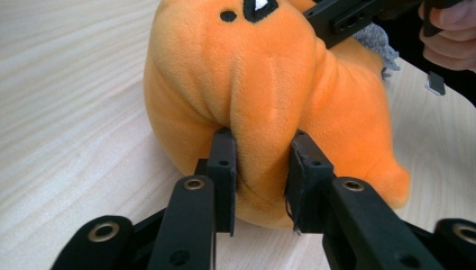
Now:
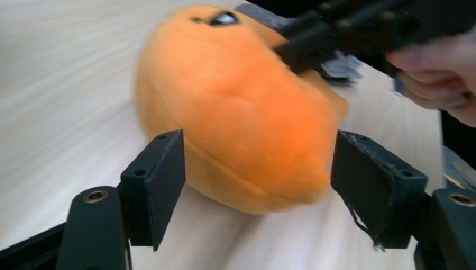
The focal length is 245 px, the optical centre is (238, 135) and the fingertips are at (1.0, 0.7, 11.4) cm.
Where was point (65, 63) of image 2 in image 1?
[72, 27]
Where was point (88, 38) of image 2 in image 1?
[99, 3]
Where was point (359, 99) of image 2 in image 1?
[394, 94]
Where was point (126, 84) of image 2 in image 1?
[140, 58]
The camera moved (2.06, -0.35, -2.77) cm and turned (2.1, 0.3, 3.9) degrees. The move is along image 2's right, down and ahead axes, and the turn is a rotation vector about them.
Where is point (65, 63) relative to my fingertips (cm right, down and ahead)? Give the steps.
Same point in image 1: (72, 27)
Lens distortion: small
Corrected for the turn = (72, 27) rotated by (-2.1, -0.3, -3.9) degrees = (66, 49)
Parallax in y = 49 - 63 = -14 px
Pixels from centre = 49 - 135 = -86 px
Depth = (focal length × move down - pixels from centre × move ahead) / parallax = (245 × (-0.35) - (-86) × (-2.77)) / (-14) = (-85.75 - 238.22) / (-14) = -323.97 / (-14) = 23.1 cm
Right of the camera ≈ -16.5 cm
Down from the camera ≈ -6.8 cm
From the fingertips = (right, down, depth) - fingertips = (-16.5, -6.8, 23.1) - (1.0, 0.7, 11.4) = (-17.5, -7.5, 11.7) cm
Would closing now pinch that exact spot? no
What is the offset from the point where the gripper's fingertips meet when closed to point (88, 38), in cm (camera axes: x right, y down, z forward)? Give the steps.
Same point in image 1: (99, 3)
Lens distortion: small, but there's too little parallax to triangulate reliably
Depth ≈ 25.5 cm
Right of the camera ≈ -15.8 cm
Down from the camera ≈ -10.1 cm
From the fingertips = (right, down, depth) - fingertips = (-15.8, -10.1, 25.5) - (1.0, 0.7, 11.4) = (-16.8, -10.8, 14.1) cm
Would closing now pinch that exact spot? no
